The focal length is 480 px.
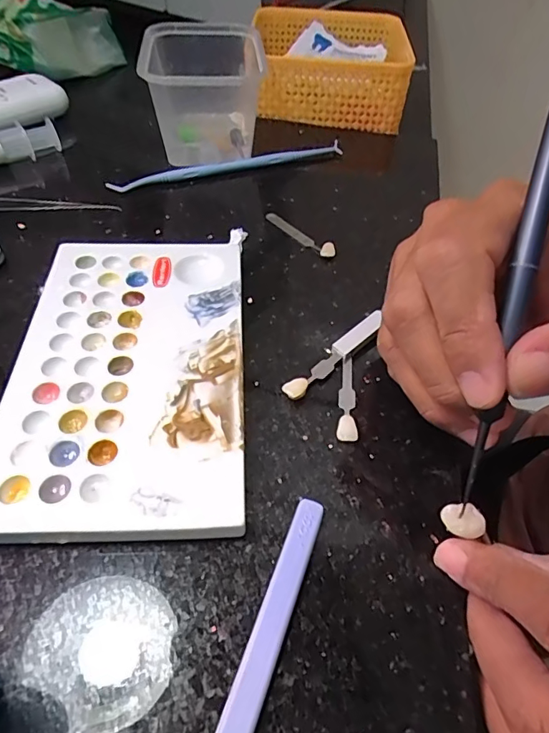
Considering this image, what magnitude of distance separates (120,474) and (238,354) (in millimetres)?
69

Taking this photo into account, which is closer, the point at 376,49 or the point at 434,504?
the point at 434,504

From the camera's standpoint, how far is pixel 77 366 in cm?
19.9

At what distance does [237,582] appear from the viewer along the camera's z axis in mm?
157

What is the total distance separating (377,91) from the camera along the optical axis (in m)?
0.367

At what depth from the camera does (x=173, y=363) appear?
20.1 cm

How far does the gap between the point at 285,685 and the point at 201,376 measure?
0.111m

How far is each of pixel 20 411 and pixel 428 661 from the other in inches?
6.47

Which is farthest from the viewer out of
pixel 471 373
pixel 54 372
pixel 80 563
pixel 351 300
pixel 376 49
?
pixel 376 49

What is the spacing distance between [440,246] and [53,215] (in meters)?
0.231

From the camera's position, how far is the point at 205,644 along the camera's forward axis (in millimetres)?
145

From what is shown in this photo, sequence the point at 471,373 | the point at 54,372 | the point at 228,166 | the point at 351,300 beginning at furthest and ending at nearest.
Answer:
the point at 228,166 → the point at 351,300 → the point at 54,372 → the point at 471,373

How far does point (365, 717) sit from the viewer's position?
13.5cm

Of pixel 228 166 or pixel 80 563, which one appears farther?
pixel 228 166

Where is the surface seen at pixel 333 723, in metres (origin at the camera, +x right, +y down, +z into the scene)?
(0.016, 0.100, 0.134)

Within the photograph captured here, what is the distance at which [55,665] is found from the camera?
140 mm

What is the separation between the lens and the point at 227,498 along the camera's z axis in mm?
164

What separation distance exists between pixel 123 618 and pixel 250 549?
4.4 centimetres

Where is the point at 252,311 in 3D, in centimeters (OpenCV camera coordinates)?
(-1.1, -2.7, 23.8)

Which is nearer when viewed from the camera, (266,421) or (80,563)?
(80,563)

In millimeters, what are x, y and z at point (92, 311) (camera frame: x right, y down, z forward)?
(-84, -26, 222)

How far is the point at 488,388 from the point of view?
13.6cm

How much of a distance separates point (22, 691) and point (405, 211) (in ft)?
0.972
